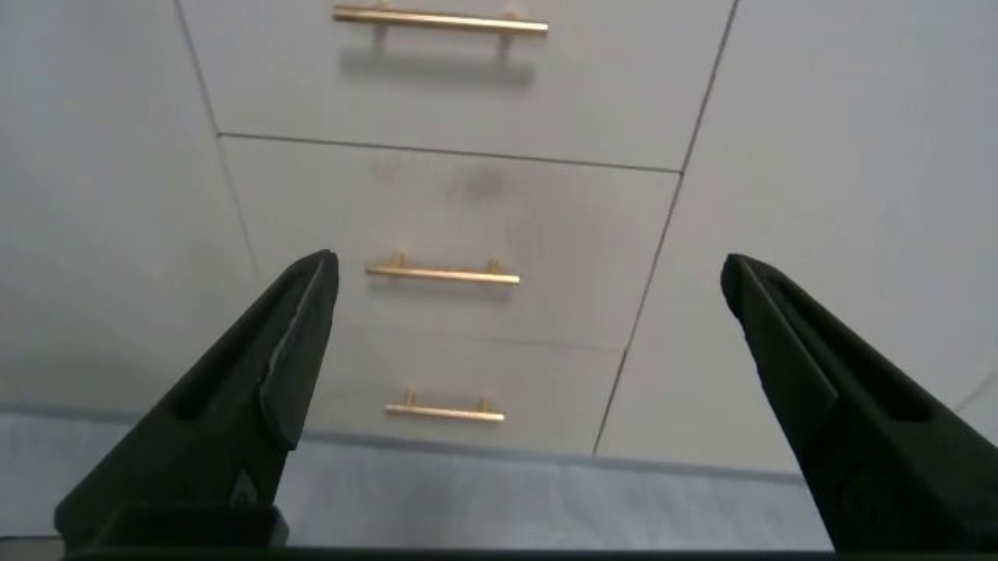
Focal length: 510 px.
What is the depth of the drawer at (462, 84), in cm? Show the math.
Actual span ≈ 38.6 cm
Edges: (206, 84), (705, 84)
Span in pixels = 705 - 206 = 499 px
Distance from the camera = focal length × actual span / span in pixels = 510 × 38.6 / 499 = 39.5 cm
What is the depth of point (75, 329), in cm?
61.3
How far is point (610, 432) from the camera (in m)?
0.719
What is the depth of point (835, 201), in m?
0.451
